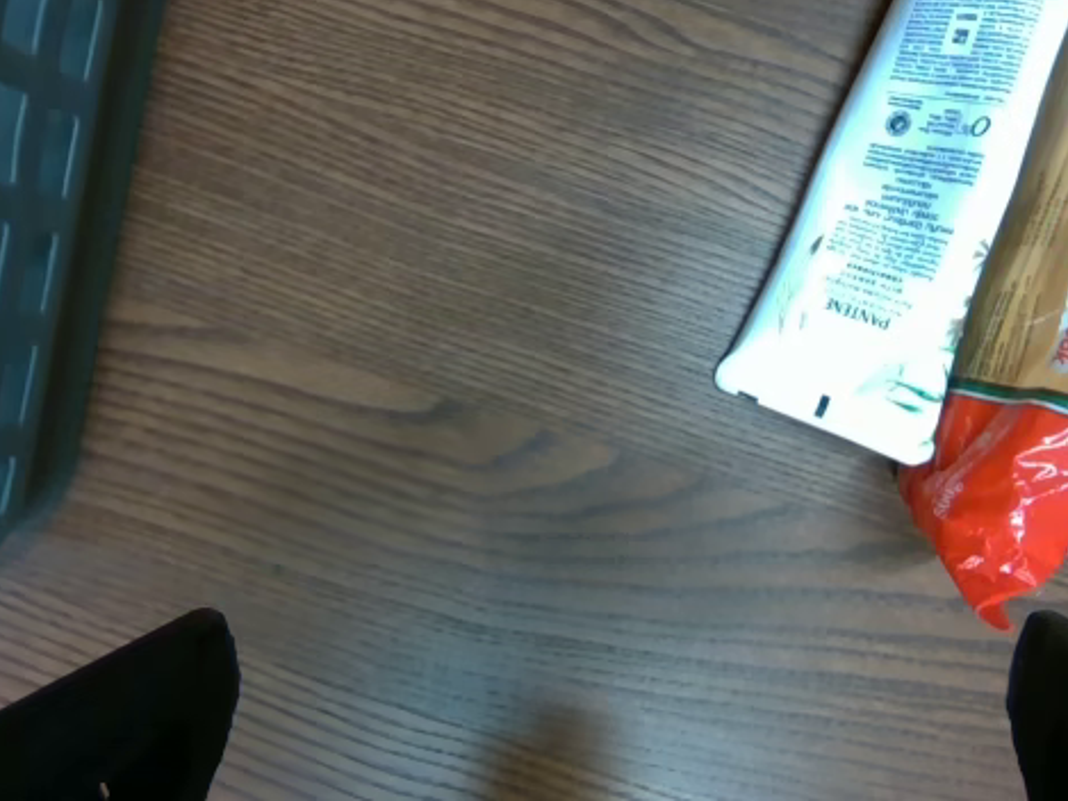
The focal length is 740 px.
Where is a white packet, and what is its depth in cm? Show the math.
Location: (839, 360)
Edge pixels: (819, 167), (999, 225)
Size in the image = √((999 − 819)² + (225 − 167)²) = 189 px
Physical size ≈ 6.1 cm
Depth = focal length × physical size ÷ size in the image = 740 × 6.1 ÷ 189 = 23.9 cm
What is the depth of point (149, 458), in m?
0.279
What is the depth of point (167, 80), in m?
0.271
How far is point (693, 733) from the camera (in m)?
0.281
